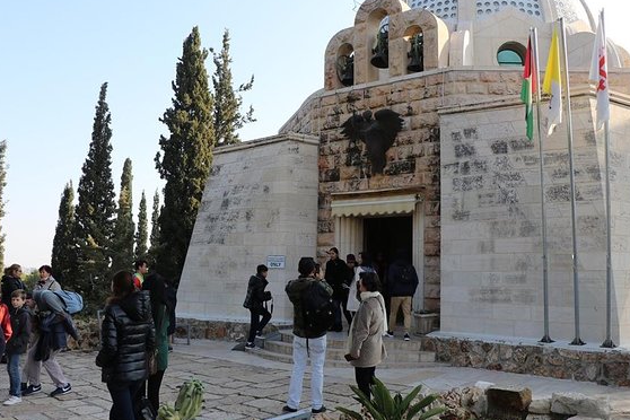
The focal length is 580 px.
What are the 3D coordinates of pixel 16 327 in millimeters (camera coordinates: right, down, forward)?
(-3042, 1202, 5882)

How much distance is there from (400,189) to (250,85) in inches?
606

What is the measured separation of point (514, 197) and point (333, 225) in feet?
11.9

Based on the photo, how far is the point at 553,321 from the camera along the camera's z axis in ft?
26.5

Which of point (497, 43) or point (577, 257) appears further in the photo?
point (497, 43)

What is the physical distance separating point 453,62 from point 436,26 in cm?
267

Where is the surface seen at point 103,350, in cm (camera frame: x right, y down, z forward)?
(-143, 95, 391)

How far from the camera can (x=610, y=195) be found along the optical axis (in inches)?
317

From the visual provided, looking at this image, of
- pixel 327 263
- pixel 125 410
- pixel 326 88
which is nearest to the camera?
pixel 125 410

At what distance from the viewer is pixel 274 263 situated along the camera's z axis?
1095 centimetres

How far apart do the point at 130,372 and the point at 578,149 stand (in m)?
6.89

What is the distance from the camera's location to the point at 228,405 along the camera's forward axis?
19.5ft

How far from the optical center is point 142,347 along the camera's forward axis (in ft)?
13.4

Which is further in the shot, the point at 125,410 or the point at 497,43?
the point at 497,43

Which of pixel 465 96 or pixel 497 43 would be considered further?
pixel 497 43

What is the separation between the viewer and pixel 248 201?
11.6 m

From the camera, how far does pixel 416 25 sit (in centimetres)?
1083

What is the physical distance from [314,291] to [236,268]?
243 inches

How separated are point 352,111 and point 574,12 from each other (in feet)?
28.9

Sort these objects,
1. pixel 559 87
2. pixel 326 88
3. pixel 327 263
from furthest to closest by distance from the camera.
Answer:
pixel 326 88
pixel 327 263
pixel 559 87

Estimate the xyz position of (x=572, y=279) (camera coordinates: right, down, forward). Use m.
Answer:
(3.48, 0.94, 8.02)

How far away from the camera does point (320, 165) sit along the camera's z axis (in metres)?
11.5

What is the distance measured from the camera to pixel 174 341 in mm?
10985
